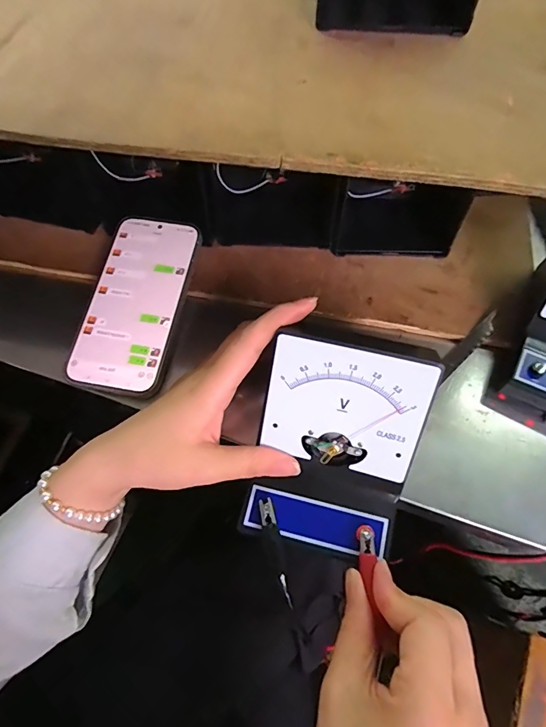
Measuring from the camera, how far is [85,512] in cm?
25.8

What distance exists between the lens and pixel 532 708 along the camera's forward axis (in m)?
0.320

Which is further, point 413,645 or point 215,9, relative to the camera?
point 215,9

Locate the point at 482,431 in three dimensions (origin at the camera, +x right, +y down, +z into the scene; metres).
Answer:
(0.154, 0.050, 0.302)

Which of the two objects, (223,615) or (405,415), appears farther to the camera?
(223,615)

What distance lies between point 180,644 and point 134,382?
0.934ft

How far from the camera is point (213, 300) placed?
34.9 centimetres

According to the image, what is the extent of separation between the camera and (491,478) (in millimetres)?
290

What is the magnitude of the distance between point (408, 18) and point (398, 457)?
1.202 ft

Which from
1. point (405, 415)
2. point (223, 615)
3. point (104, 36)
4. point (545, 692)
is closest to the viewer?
point (405, 415)

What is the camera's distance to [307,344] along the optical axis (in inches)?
9.28

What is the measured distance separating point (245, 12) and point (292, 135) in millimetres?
134

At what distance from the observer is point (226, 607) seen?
42.3 cm

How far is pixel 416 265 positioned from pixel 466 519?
0.675ft

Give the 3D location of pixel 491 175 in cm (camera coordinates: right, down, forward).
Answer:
(11.1, -9.5, 20.9)

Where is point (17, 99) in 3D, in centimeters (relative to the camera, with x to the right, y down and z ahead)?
(-14.7, -15.2, 23.6)

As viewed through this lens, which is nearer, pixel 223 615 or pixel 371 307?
pixel 371 307

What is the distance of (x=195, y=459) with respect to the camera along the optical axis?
9.78 inches

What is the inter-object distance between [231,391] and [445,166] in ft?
0.550

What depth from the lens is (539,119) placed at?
9.08 inches

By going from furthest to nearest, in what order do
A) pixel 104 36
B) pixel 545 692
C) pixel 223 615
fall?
pixel 223 615, pixel 545 692, pixel 104 36

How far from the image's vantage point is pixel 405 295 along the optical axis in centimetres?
34.4

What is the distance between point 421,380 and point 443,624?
12.3 cm
